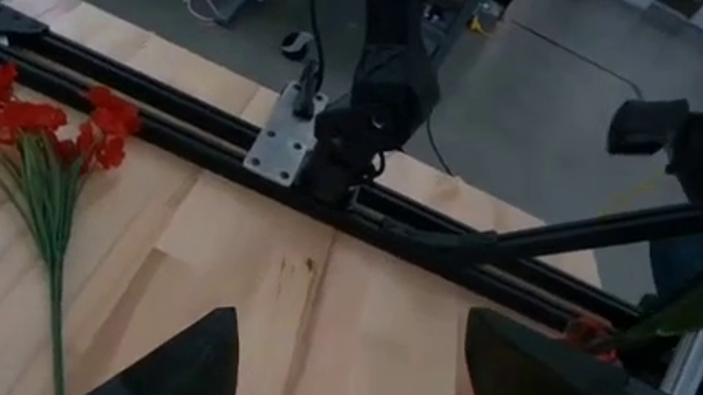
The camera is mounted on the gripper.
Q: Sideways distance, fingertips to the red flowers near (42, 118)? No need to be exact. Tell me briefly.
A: Best guess: 0.22 m to the left.
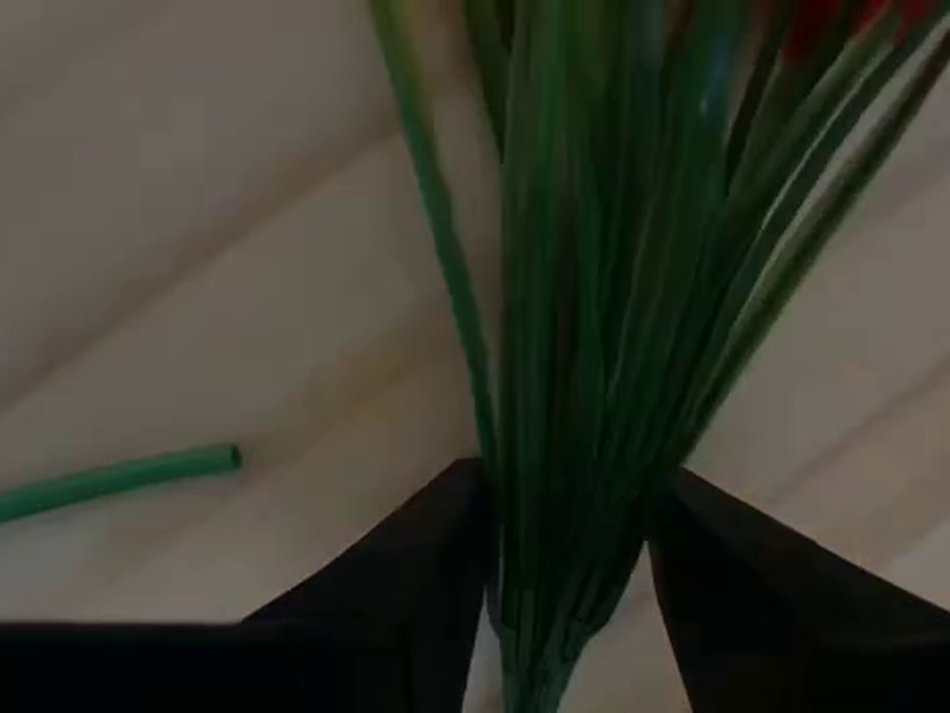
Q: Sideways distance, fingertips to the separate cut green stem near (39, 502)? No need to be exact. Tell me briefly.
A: Best guess: 0.08 m to the left.
